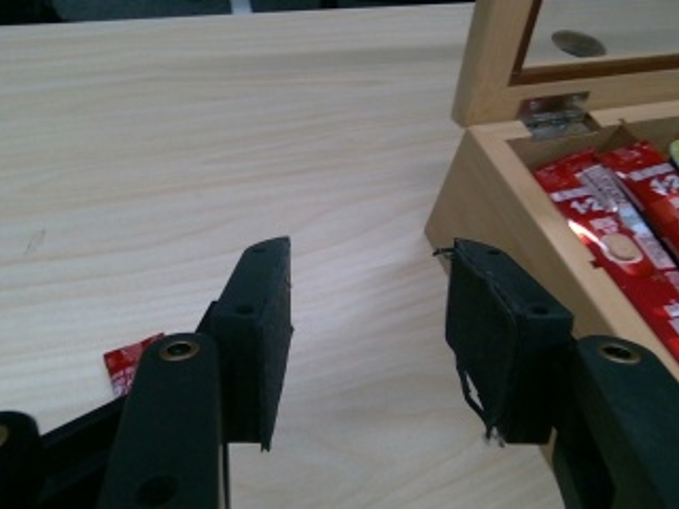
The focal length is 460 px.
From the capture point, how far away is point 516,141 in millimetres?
203

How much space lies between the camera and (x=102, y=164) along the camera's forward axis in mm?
265

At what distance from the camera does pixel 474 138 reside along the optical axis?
0.660ft

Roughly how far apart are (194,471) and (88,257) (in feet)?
0.689

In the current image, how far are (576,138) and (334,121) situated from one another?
15.6cm

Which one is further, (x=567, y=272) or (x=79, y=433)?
(x=567, y=272)

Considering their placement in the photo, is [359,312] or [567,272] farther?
[359,312]

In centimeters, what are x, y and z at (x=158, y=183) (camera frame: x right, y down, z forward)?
(-10.4, -4.1, 26.2)

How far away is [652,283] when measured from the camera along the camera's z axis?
0.162 m

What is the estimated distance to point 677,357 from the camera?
14.7 centimetres

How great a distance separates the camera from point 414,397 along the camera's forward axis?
0.204 meters

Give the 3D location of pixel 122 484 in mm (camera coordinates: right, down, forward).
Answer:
(-23, 24, 47)

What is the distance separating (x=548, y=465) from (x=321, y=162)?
20.1 cm

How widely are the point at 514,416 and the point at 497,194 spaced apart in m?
0.132

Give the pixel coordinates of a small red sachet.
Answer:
(132, 361)

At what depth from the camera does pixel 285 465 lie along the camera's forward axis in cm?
18.1

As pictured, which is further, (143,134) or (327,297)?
(143,134)

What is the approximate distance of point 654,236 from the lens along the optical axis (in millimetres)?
186
